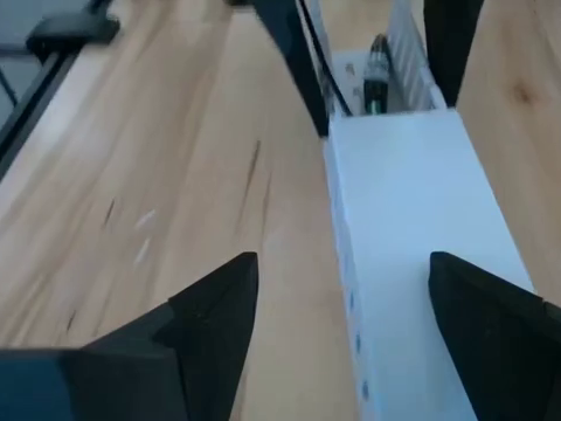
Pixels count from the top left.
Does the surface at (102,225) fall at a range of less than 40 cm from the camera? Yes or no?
yes
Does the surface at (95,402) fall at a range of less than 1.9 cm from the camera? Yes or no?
no
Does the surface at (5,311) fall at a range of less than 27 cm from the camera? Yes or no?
yes
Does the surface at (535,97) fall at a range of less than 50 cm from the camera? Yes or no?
yes
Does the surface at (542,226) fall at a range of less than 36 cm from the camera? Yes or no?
yes
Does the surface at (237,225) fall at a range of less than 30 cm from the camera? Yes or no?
yes
